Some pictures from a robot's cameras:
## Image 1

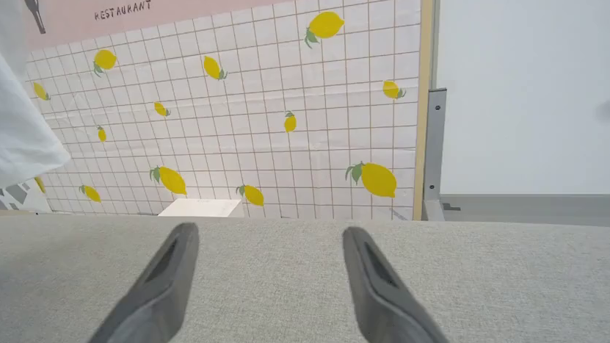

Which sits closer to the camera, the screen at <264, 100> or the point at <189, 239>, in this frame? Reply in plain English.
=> The point at <189, 239>, by the look of it.
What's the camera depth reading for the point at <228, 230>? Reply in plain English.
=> 41.5 cm.
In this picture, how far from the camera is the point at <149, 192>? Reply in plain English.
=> It's 107.4 cm away.
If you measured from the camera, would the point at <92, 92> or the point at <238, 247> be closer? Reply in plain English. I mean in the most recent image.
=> That would be the point at <238, 247>.
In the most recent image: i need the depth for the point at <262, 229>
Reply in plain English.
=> Somewhere near 41.1 cm.
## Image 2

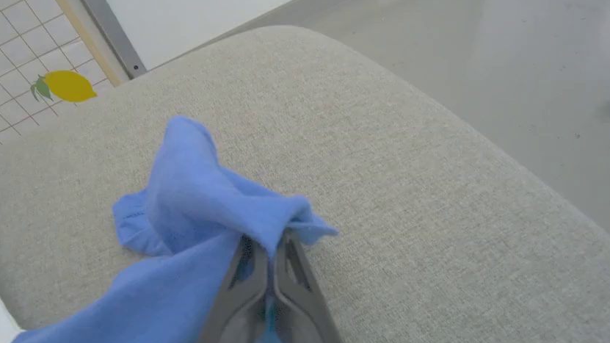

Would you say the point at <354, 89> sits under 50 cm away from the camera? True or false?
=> true
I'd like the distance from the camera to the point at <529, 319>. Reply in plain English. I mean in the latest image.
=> Roughly 15.5 cm.
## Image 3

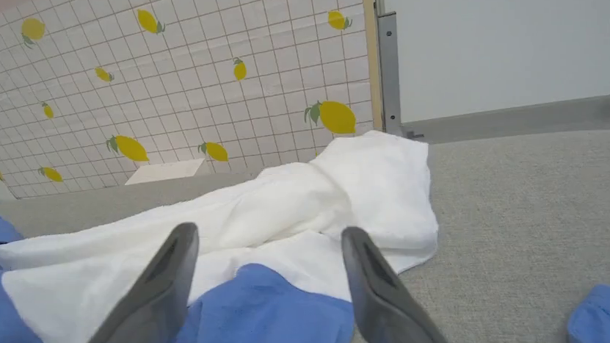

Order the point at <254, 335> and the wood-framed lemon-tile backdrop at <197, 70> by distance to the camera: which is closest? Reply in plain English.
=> Looks like the point at <254, 335>.
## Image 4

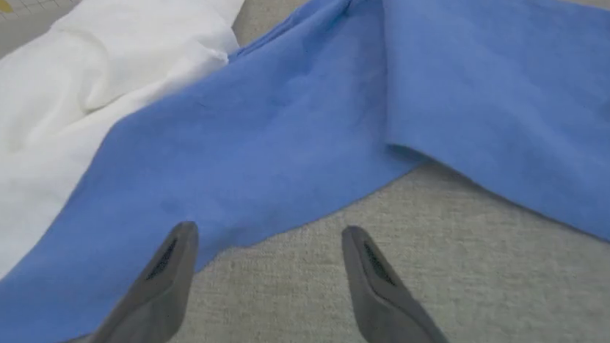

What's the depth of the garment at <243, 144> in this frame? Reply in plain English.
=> Depth: 16.1 cm.
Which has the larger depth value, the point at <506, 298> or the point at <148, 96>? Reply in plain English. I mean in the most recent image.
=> I'd go with the point at <148, 96>.
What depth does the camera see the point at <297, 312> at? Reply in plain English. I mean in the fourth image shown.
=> Roughly 12.7 cm from the viewpoint.
